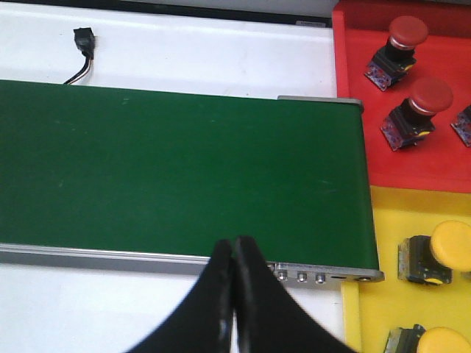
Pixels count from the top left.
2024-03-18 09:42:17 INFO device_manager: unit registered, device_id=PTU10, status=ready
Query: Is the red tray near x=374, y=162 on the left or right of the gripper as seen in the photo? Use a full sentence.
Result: Aligning the TCP with the red tray near x=374, y=162 requires a shift to the right.
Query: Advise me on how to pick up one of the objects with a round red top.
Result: Grip it squarely by the sides of its dark body and lift it straight up so it doesn't tip or catch on its neighbours.
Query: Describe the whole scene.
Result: A large dark green panel with a metallic edge lies on a white surface, with a small black connector on a short cable above it. To the right, a red area holds dark parts with round red tops, and a yellow area below it holds dark parts with round yellow-orange tops. A dark pointed shape, probably part of the gripper, reaches in from the bottom edge.
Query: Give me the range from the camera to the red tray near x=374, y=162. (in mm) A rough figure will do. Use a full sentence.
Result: The red tray near x=374, y=162 lies at roughly 381 mm from the camera.
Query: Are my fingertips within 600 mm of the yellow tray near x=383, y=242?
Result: yes
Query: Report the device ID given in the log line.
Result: The device ID in the log line is PTU10.
